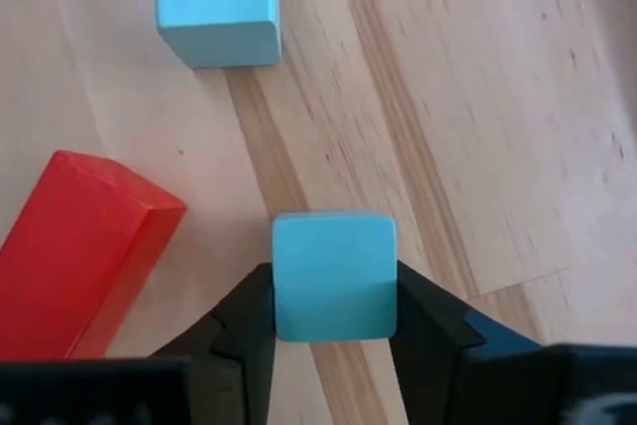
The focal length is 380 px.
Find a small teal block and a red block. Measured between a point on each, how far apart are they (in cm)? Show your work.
Small teal block: at (335, 247), depth ≈ 9.2 cm
Red block: at (99, 217), depth ≈ 9.3 cm
Difference across the image ≈ 5.8 cm
Depth difference = 9.3 - 9.2 = 0.1 cm
Straight-line distance = sqrt(difference across the image^2 + depth difference^2) = sqrt(5.8^2 + 0.1^2) = 5.8 cm
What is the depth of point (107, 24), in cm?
12.1
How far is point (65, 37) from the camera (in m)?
0.121
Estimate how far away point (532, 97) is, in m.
0.120
